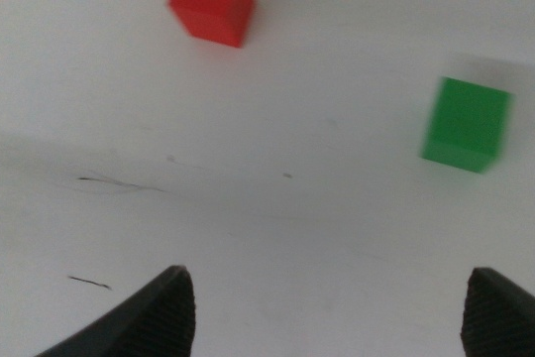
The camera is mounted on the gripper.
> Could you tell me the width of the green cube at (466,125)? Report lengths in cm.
4.9 centimeters
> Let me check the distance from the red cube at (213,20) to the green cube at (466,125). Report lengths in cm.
21.5 centimeters
